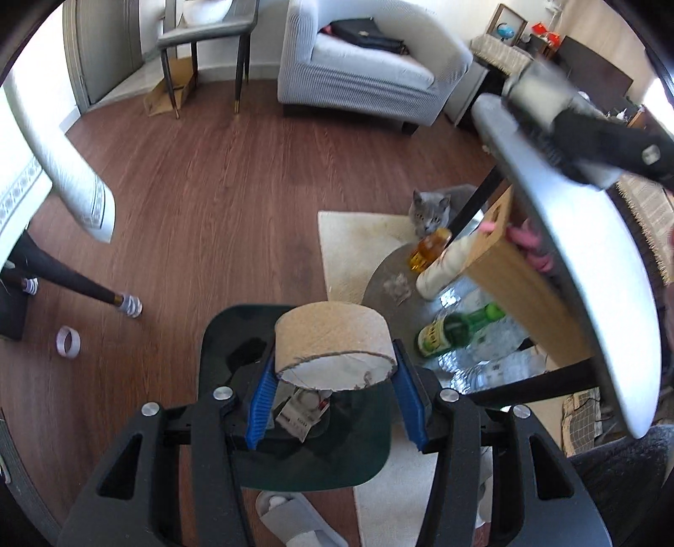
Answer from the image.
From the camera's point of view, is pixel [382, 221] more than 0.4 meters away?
Yes
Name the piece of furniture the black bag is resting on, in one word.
armchair
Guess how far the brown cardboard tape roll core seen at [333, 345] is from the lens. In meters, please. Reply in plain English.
From the lens, the brown cardboard tape roll core seen at [333, 345] is about 0.086 meters away.
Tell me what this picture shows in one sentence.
A gripper holds a cardboard ring above a dark bin in a living room with a wooden floor, an armchair, a grey cat and bottles on a low table.
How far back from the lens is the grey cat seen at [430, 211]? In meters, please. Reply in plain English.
In camera coordinates, the grey cat seen at [430, 211] has a depth of 0.597 meters.
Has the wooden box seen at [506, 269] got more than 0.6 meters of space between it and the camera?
No
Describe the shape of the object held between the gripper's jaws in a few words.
a short hollow cylinder
